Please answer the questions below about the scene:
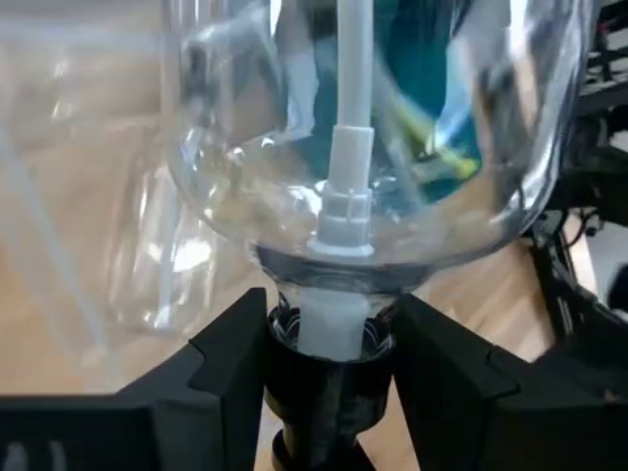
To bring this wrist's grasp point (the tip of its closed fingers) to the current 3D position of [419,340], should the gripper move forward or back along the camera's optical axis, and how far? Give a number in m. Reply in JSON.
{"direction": "back", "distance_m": 0.026}

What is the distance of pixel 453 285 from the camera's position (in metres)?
0.513

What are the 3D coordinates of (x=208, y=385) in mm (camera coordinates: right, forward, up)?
(-15, 60, -21)

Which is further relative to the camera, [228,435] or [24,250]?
[24,250]

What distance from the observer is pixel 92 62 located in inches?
10.79

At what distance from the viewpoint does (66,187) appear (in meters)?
0.262

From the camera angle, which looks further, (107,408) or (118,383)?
(118,383)

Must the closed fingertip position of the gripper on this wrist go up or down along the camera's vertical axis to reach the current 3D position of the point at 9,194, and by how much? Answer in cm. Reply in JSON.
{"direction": "up", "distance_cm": 4.5}

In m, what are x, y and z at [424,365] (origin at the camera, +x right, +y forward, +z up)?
(0.021, 0.082, -0.025)

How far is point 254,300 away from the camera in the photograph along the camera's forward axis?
96mm

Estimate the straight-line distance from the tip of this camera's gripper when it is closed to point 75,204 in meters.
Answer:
0.226

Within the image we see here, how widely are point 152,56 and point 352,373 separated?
0.955 ft

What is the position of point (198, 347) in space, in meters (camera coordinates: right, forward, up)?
(-0.020, 0.071, -0.019)

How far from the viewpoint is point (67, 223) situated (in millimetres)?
261

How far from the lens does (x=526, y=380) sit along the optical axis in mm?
65

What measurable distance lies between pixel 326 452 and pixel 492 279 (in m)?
0.527

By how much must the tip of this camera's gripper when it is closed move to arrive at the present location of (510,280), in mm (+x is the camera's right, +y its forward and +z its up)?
(265, 482, -42)

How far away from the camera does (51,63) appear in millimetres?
259

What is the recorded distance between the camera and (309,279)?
0.299 ft

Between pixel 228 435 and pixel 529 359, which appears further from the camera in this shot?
pixel 529 359

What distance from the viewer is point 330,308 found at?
0.088 metres

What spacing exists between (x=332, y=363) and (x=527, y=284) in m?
0.616

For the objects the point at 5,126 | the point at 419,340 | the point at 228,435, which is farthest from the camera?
the point at 5,126

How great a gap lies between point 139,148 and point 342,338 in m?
0.254

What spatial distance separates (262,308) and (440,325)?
0.037m

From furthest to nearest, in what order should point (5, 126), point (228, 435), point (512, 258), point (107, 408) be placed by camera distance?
point (512, 258), point (5, 126), point (228, 435), point (107, 408)

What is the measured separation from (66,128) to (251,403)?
0.842 ft
